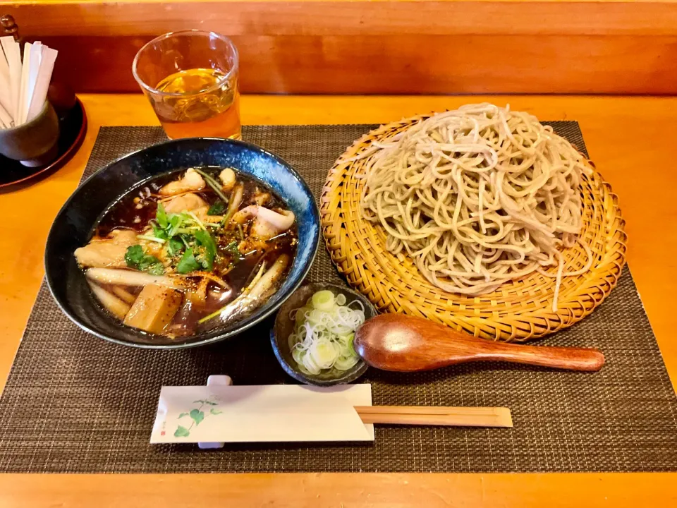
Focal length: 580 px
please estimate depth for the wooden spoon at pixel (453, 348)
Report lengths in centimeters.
41.1 centimeters.

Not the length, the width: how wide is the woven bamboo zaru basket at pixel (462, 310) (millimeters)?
226 millimeters.

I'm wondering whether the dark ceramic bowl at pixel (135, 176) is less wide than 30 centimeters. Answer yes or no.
Yes.

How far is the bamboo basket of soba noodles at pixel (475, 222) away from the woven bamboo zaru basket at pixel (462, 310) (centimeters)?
7.1 centimeters.

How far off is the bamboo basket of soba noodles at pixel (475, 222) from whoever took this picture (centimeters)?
45.4 centimeters.

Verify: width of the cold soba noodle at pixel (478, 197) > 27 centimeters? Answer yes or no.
No.

